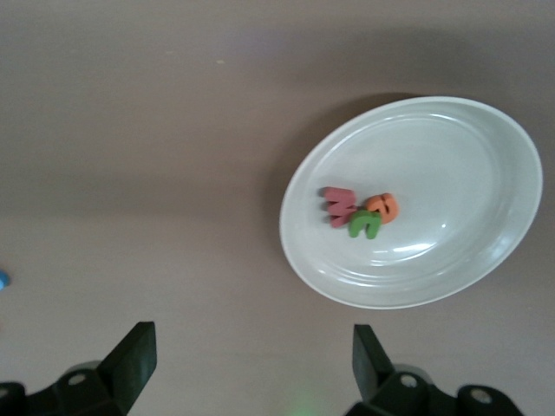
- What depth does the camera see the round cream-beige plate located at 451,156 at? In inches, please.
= 10.0
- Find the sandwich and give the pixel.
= Not in view
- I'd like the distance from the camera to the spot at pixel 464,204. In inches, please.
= 10.9
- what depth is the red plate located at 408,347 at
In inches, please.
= No red plate in this image
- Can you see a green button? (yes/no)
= No
